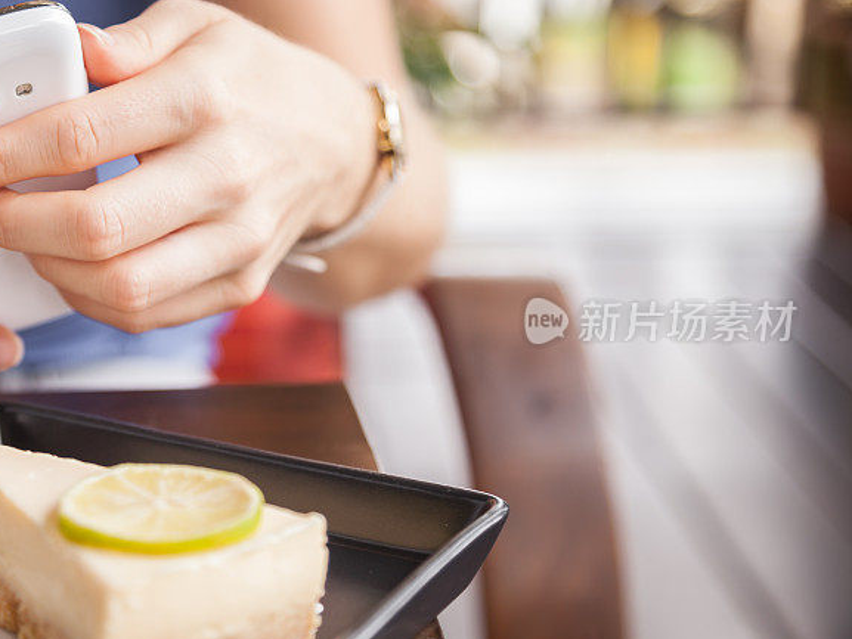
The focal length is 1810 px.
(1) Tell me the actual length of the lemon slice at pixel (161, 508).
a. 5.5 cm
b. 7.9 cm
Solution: a
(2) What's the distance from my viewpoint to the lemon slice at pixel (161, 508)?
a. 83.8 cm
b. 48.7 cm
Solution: b
